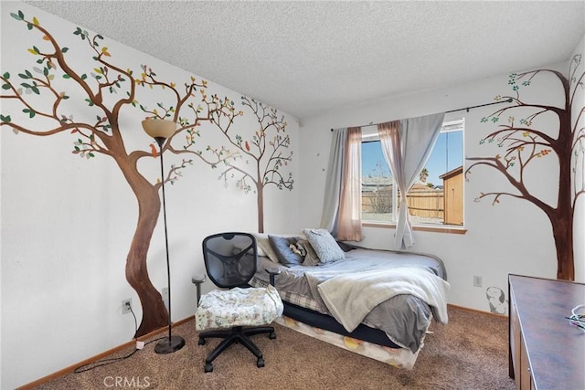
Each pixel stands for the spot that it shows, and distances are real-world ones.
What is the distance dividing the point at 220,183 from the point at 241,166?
1.29 ft

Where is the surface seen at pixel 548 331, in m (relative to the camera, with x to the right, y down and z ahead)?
(1.00, 0.53, 1.01)

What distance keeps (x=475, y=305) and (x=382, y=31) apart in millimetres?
2953

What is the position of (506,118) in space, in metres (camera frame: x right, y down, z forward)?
(2.27, -0.81, 2.72)

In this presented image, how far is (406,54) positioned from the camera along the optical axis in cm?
234

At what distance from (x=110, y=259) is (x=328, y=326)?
1.92 meters

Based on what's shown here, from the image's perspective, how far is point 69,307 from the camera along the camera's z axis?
76.1 inches

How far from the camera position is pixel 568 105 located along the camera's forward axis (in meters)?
2.42

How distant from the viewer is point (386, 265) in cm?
271

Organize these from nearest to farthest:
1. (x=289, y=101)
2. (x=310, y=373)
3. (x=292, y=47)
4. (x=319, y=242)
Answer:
(x=310, y=373)
(x=292, y=47)
(x=319, y=242)
(x=289, y=101)

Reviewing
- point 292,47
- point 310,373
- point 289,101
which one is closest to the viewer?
point 310,373

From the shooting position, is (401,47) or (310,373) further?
(401,47)

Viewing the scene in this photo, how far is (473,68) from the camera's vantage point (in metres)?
2.61

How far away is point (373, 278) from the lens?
2094mm

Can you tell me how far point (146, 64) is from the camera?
2.39 metres

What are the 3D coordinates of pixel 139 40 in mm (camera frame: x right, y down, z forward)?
(-1297, -1308, 2180)

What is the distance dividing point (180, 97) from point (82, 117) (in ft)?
2.91

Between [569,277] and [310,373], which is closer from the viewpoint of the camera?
[310,373]

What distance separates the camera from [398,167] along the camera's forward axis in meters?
3.29

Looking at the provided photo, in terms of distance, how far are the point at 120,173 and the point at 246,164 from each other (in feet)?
4.79

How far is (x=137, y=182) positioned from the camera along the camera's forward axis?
232 cm

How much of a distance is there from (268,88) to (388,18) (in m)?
1.57

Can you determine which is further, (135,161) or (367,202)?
(367,202)
